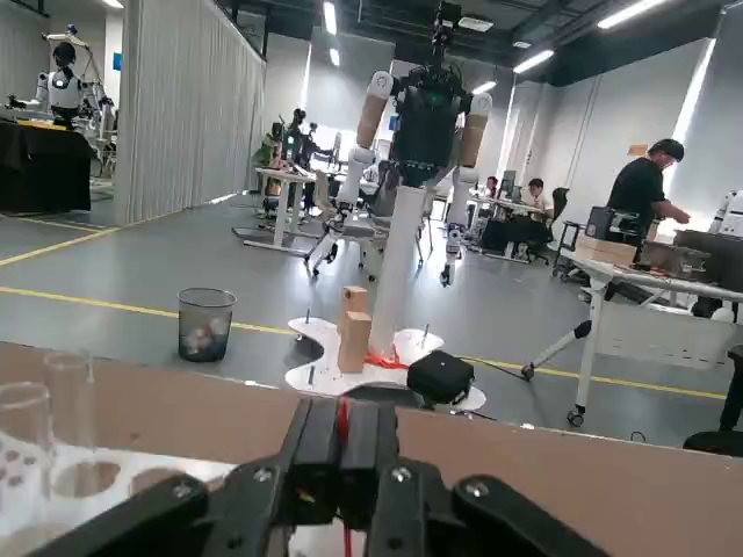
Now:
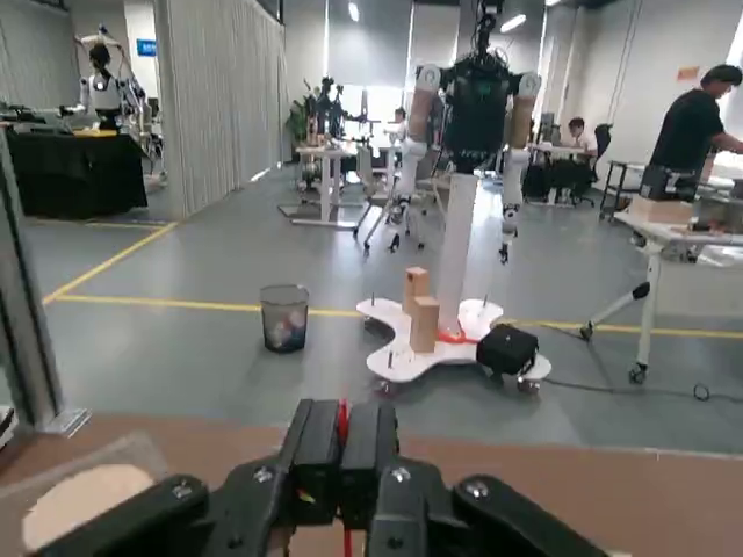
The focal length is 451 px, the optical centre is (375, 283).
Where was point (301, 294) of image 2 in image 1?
[226, 299]
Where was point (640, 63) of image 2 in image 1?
[596, 135]
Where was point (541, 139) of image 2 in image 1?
[502, 195]
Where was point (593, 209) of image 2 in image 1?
[547, 267]
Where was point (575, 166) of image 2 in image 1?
[532, 223]
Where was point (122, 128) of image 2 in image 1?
[77, 128]
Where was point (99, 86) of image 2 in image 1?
[58, 83]
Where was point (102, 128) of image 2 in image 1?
[54, 124]
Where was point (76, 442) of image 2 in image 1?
out of view
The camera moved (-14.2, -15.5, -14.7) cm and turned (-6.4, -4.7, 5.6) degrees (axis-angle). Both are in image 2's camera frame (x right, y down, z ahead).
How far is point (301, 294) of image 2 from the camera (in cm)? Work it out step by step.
Same point in image 1: (226, 299)
Lens distortion: small
With the camera's turn undone = (226, 299) rotated by (6.4, 4.7, -5.6) degrees = (266, 261)
Parallax in x = 266 − 301 = -35 px
Pixels from centre = 266 − 375 = -109 px
Depth = (focal length × move right − pixels from centre × move ahead) / parallax = (451 × (-14.2) − (-109) × (-14.7)) / (-35) = (-6404.2 − 1602.3) / (-35) = -8006.5 / (-35) = 228.8 cm
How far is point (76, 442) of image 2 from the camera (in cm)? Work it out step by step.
Same point in image 1: out of view, so can't triangulate
Depth ≈ 56.8 cm
